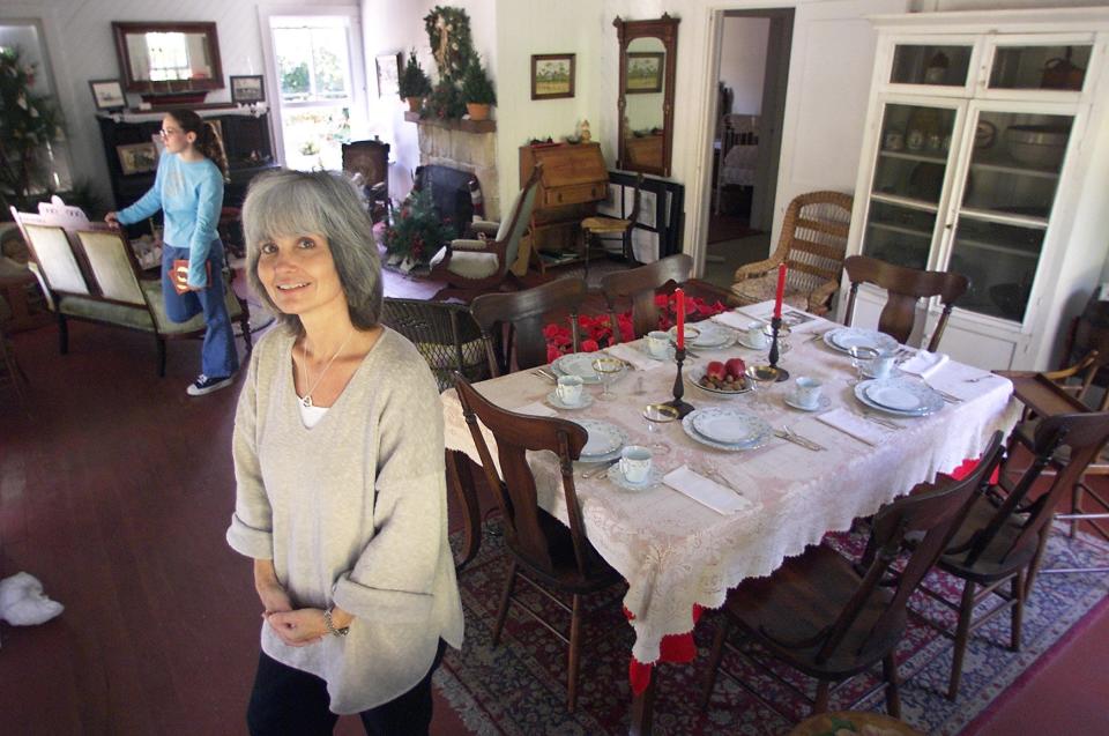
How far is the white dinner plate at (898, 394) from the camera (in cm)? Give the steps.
Endpoints: (854, 389), (943, 403)
Actual span ≈ 27.5 cm
Span in pixels = √((943 − 854)² + (403 − 389)²) = 90 px
Focal length ≈ 740 px
Distance from the camera = focal length × actual span ÷ span in pixels = 740 × 27.5 ÷ 90 = 226.1 cm
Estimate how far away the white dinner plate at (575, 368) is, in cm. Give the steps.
Endpoints: (550, 368), (593, 368)
Actual span ≈ 14.4 cm
Span in pixels = 593 − 550 = 43 px
Distance from the camera = focal length × actual span ÷ span in pixels = 740 × 14.4 ÷ 43 = 247.8 cm
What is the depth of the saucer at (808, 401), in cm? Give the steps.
Endpoints: (783, 400), (827, 400)
Actual span ≈ 13.2 cm
Span in pixels = 827 − 783 = 44 px
Distance from the camera = focal length × actual span ÷ span in pixels = 740 × 13.2 ÷ 44 = 222.0 cm
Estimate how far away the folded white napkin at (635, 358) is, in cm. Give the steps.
Endpoints: (606, 349), (664, 366)
Actual span ≈ 21.5 cm
Span in pixels = √((664 − 606)² + (366 − 349)²) = 60 px
Distance from the camera = focal length × actual span ÷ span in pixels = 740 × 21.5 ÷ 60 = 265.2 cm
